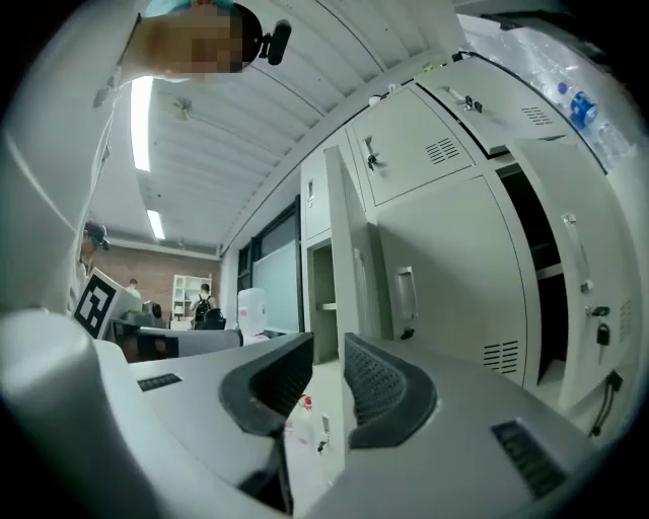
1. Say which is more distant from the camera: the surface at 234,236 or the surface at 338,142.
the surface at 234,236
2. Say which is more distant from the camera: the surface at 310,200 or the surface at 235,201.
the surface at 235,201
3. Say which is more distant from the camera: the surface at 245,225 or the surface at 313,273.
the surface at 245,225
4. How far would I have to move to get from the surface at 245,225 to the surface at 313,273 in a straight line (meters)?
roughly 2.63 metres
5. How far does the surface at 257,224 lie from the point of view of this shot (meters)?
roughly 2.64 metres
